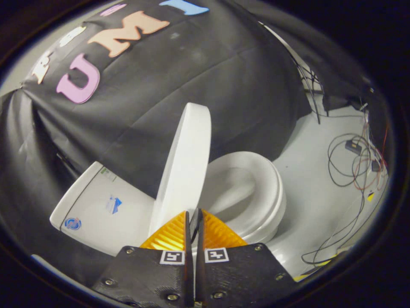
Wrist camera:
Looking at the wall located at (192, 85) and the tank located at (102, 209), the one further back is the wall.
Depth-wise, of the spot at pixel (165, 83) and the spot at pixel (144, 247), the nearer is the spot at pixel (144, 247).
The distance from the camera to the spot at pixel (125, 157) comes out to seventy-six centimetres.
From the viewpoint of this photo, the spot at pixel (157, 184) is ninety-one centimetres away.
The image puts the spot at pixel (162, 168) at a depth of eighty-four centimetres.
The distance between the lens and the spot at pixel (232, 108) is sixty-six centimetres.
